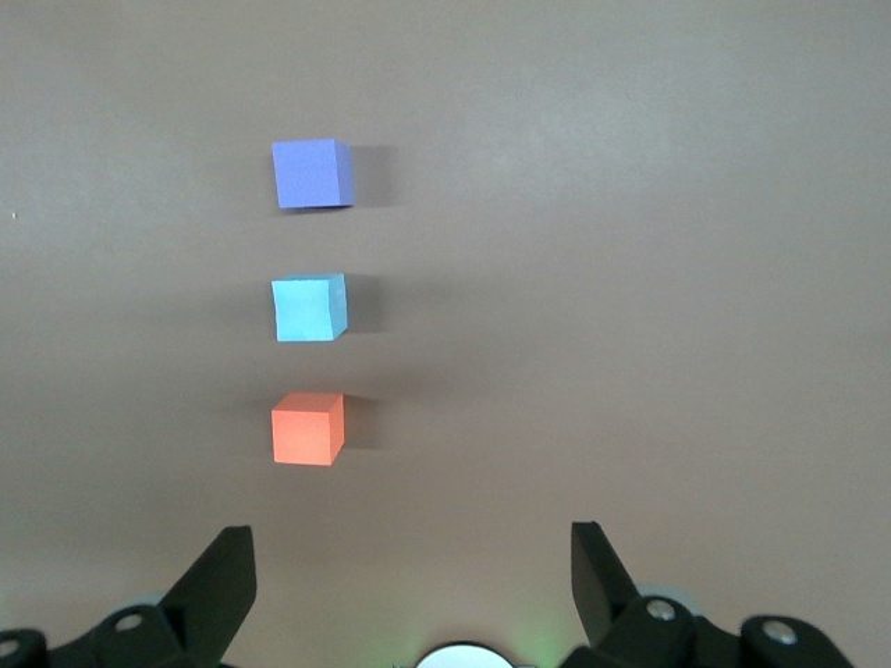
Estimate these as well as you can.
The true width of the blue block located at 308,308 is 0.075 meters.
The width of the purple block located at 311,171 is 0.075 meters.
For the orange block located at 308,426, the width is 0.077 meters.
